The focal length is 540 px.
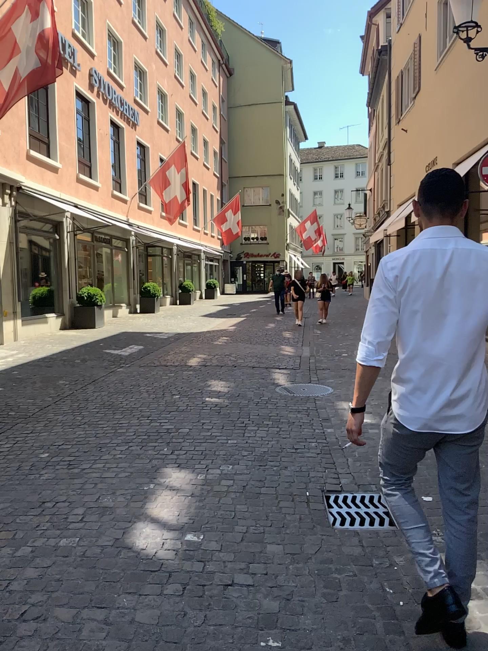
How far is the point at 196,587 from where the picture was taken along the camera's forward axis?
2.39 m

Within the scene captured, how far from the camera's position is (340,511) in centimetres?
324

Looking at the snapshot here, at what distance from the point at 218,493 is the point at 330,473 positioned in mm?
877

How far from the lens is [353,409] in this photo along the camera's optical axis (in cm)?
210

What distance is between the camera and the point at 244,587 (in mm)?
2400

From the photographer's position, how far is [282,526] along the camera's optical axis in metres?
3.01

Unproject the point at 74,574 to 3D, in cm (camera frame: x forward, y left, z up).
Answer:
(250, 79, -116)

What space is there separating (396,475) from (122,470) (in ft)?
7.74

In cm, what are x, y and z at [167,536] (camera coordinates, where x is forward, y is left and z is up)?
(287, 41, -112)

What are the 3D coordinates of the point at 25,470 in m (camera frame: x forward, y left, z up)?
(3.93, 1.59, -1.06)

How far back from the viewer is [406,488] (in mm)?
2078

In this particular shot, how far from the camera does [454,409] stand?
190 centimetres

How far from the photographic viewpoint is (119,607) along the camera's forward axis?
2242 millimetres

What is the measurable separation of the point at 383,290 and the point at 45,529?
90.0 inches

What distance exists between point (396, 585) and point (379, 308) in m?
1.34

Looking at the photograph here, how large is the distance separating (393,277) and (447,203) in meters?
0.34

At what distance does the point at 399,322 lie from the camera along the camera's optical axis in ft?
6.43
